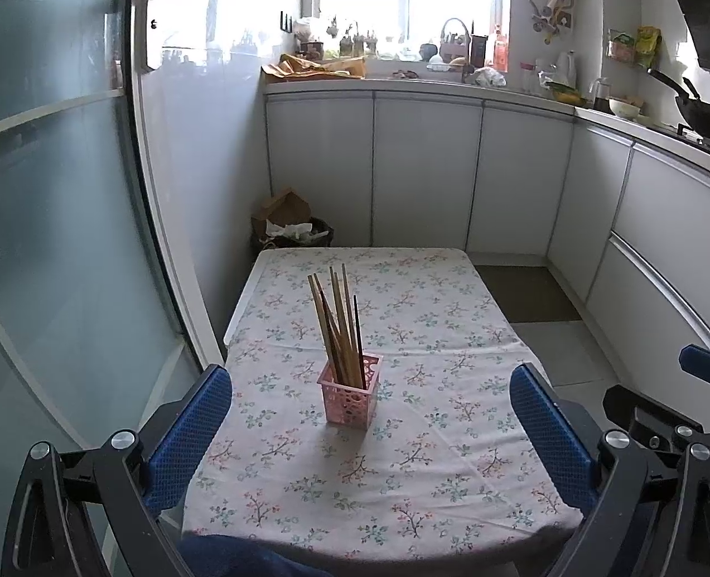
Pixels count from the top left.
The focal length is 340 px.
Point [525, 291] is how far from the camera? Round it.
132 cm

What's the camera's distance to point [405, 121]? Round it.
112 cm

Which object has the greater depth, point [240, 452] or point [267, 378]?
Point [267, 378]

